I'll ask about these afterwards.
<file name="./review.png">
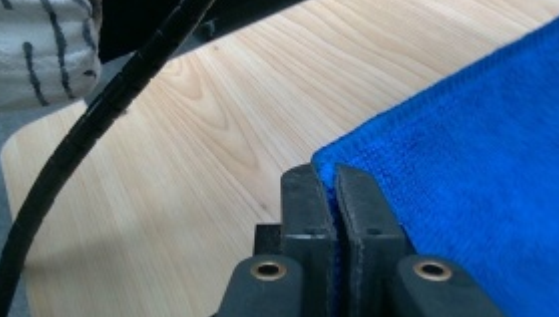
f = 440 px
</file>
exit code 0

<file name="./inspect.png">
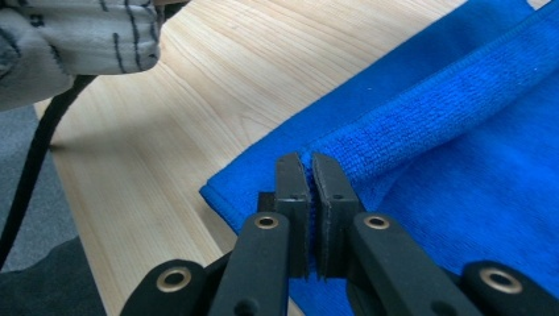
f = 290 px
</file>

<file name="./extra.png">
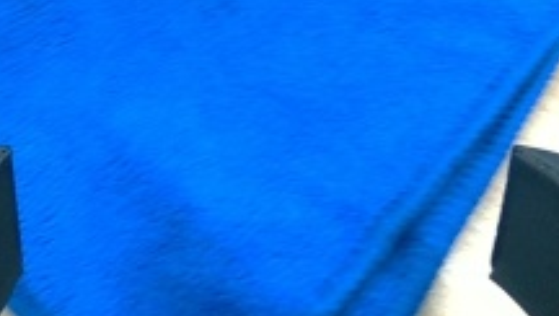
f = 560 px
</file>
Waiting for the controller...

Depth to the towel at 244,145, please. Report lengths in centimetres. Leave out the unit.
14.2
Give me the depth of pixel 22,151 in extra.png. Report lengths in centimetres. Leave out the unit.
14.1
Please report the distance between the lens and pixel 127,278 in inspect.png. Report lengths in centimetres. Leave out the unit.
15.4
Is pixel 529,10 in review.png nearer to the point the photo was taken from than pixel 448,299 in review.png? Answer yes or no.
No
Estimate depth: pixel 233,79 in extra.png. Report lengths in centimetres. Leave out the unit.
15.1
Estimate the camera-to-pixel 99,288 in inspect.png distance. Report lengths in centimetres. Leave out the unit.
15.3
